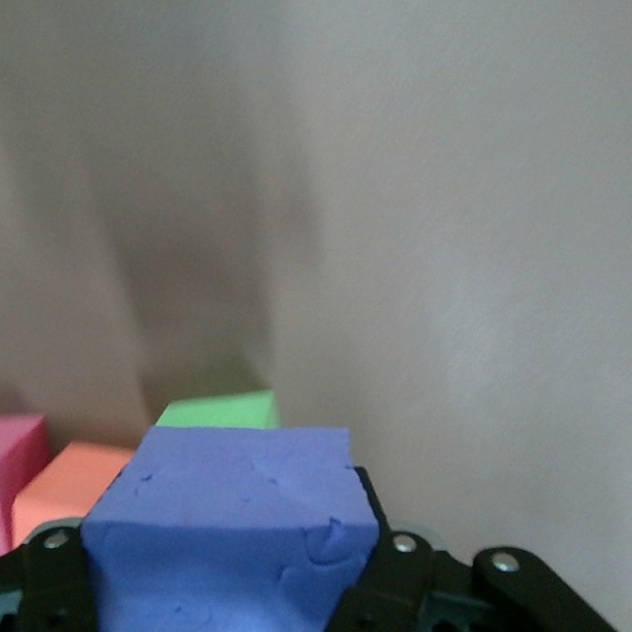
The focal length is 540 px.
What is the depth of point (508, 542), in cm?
29.6
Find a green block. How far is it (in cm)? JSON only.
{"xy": [249, 410], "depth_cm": 27.0}
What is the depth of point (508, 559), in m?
0.105
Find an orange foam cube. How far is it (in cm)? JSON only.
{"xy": [83, 472], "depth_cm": 28.0}
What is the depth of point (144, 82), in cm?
26.1
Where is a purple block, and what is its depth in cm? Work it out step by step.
Location: (226, 529)
Edge pixels: (82, 529), (377, 529)
Span in the image = 377 - 82 = 295 px
True span ≈ 6.3 cm
Distance = focal length · true span / span in the image = 540 · 6.3 / 295 = 11.5 cm
